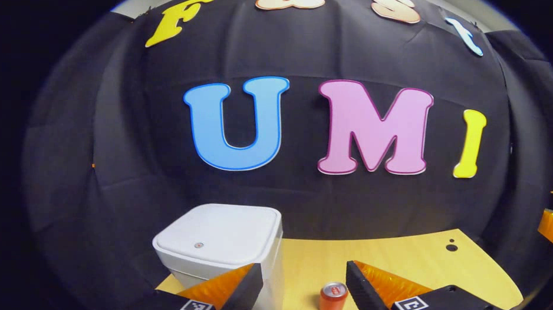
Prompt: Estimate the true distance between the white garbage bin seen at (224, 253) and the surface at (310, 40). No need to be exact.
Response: It's about 63 centimeters.

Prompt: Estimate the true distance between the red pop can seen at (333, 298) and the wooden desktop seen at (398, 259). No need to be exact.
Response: It's about 36 centimeters.

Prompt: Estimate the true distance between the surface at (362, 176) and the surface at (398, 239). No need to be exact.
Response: It's about 37 centimeters.

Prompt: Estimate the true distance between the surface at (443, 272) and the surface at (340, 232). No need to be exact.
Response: It's about 43 centimeters.

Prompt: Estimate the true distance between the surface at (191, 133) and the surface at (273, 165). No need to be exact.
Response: It's about 31 centimeters.

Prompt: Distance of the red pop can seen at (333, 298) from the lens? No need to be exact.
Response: Looks like 26 centimeters.

